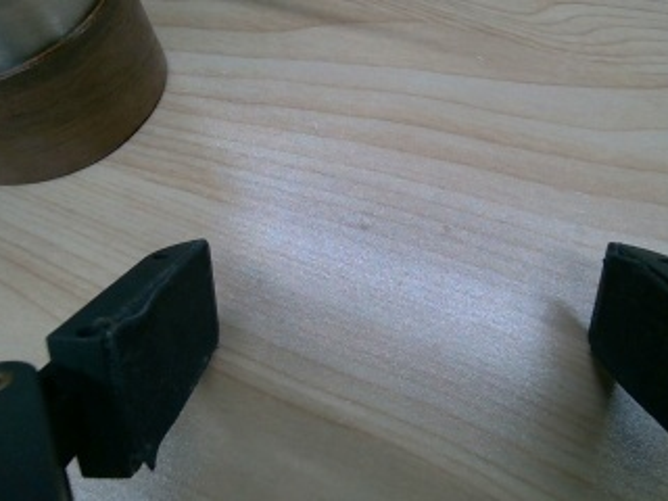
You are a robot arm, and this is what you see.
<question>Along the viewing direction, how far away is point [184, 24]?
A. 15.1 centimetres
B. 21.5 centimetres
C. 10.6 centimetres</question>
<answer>A</answer>
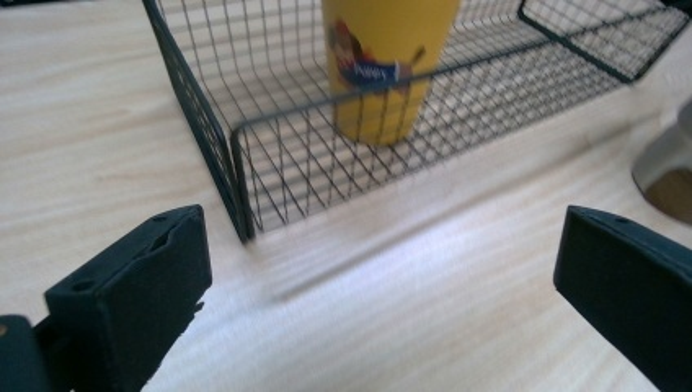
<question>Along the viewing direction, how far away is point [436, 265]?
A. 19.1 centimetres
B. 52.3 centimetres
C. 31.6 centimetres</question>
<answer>A</answer>
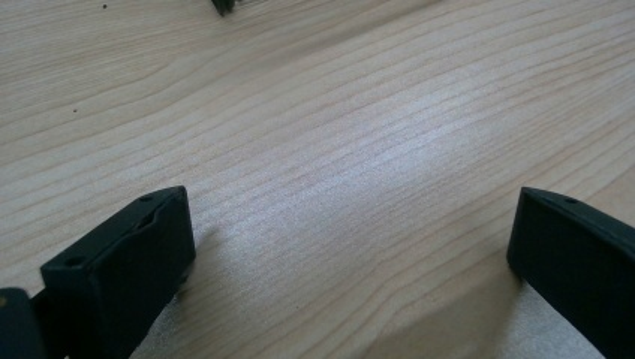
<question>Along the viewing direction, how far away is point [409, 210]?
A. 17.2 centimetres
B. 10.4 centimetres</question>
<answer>B</answer>
